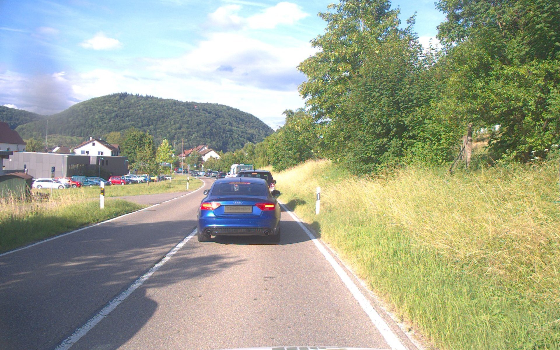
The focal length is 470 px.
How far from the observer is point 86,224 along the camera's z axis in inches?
523

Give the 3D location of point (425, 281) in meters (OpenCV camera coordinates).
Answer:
(1.79, 1.32, 5.99)

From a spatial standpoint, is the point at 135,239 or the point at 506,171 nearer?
the point at 135,239

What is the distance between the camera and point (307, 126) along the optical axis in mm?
33500

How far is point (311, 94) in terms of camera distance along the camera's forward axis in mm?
30685

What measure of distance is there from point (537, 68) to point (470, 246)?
22.3 feet

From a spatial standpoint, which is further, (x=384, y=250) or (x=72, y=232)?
(x=72, y=232)

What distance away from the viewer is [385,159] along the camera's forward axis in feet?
77.6

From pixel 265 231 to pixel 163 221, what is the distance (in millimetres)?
5973

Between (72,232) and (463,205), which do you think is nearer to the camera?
(463,205)

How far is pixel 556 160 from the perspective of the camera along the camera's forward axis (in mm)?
10202

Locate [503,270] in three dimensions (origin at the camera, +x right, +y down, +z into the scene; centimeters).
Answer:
(289, 124, 623)

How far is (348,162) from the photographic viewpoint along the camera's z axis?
28.0 meters

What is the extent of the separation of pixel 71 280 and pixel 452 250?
18.0ft

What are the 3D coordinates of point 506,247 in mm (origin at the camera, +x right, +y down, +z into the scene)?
(3119, 1009, 6631)

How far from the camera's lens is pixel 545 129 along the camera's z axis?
1269cm

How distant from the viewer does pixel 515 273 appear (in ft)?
19.3

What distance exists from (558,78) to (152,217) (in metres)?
12.5

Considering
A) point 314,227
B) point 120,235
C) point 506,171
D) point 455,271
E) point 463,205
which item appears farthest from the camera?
point 314,227

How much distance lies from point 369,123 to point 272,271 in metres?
17.1

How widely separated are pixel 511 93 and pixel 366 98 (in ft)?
44.1

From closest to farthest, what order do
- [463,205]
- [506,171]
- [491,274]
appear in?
[491,274] < [463,205] < [506,171]

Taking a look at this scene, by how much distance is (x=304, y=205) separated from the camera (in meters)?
20.0
